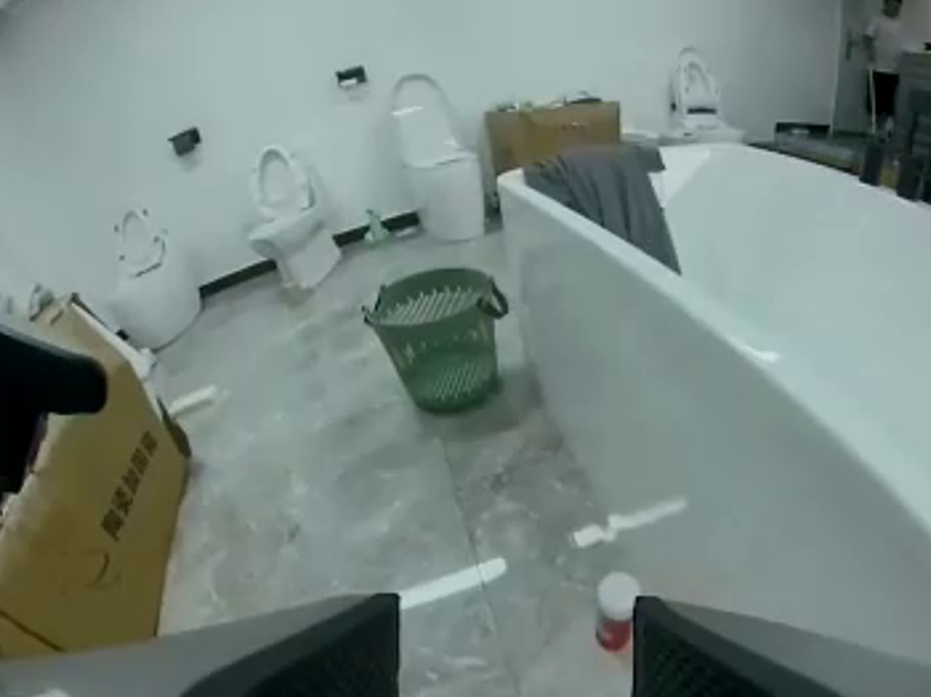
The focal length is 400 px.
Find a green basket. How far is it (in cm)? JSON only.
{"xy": [432, 323], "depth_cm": 90.9}
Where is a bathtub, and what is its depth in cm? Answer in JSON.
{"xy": [876, 432], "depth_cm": 19.9}
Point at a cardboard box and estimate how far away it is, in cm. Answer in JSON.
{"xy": [522, 134], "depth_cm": 193.5}
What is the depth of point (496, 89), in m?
2.25
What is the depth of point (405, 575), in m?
0.77
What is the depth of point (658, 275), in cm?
37.7
